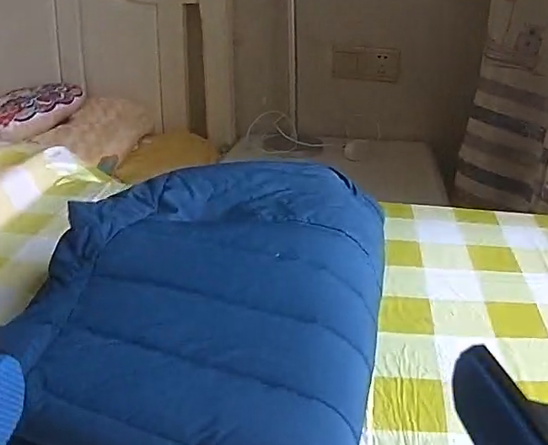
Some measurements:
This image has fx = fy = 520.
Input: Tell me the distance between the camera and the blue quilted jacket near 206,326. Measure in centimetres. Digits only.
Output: 33.2
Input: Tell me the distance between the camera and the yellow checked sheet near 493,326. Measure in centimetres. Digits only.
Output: 46.9
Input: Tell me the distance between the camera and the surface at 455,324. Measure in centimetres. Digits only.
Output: 47.6
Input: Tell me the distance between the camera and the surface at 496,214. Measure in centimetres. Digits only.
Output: 67.2
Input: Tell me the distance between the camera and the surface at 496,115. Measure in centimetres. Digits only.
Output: 98.6
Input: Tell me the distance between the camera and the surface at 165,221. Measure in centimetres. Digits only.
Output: 43.1
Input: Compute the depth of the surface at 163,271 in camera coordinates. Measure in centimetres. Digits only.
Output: 37.3
